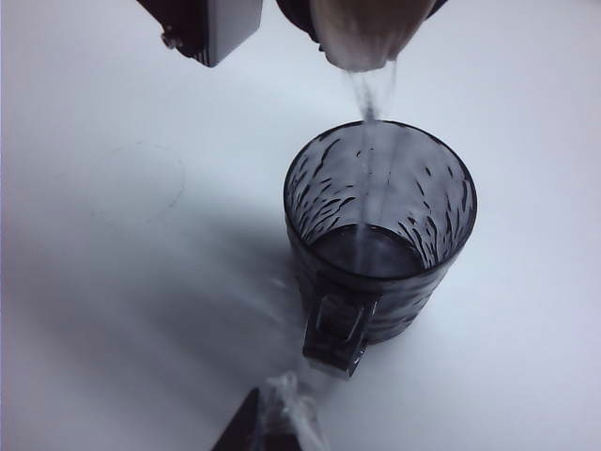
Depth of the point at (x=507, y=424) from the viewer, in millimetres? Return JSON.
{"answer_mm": 215}
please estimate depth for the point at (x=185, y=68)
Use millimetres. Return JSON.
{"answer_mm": 356}
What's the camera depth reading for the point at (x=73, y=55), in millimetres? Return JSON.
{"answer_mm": 370}
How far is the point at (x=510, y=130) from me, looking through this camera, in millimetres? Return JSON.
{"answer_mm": 309}
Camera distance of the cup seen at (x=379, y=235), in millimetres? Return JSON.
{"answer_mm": 257}
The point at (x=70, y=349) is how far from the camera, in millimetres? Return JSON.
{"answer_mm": 243}
